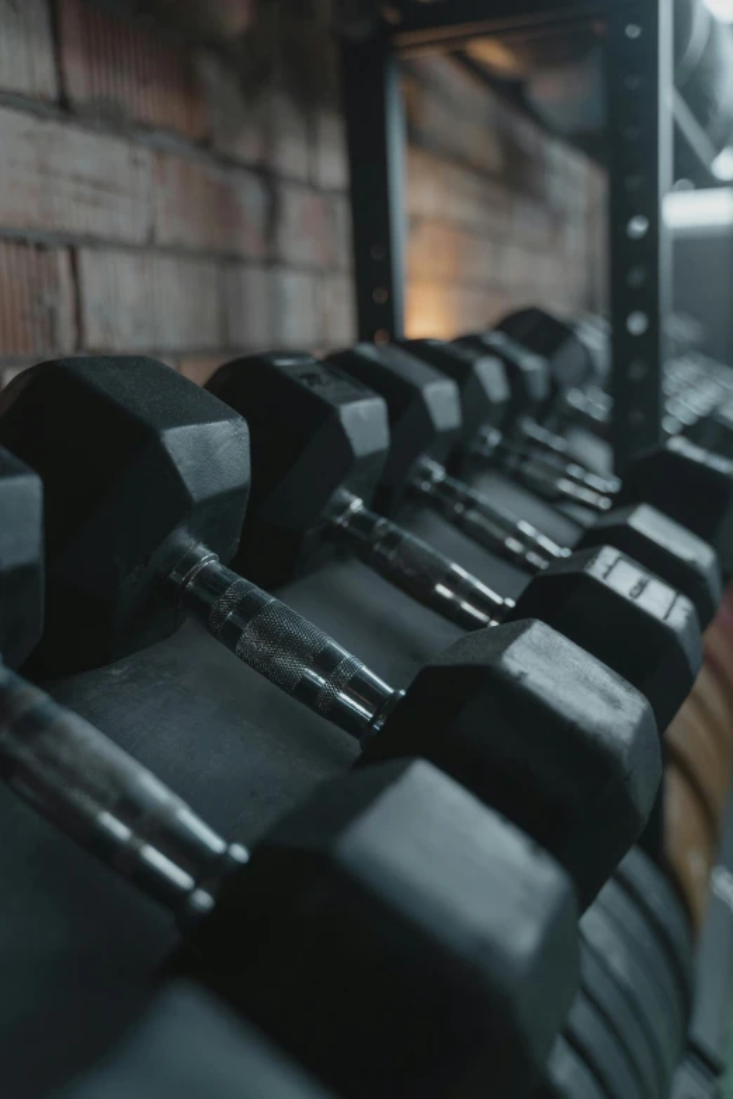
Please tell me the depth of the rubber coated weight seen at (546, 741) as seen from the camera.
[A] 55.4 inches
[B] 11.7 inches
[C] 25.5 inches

C

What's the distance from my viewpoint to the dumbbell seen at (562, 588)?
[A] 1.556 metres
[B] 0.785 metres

B

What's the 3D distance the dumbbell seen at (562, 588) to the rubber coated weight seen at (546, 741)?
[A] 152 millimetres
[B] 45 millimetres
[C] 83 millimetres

A

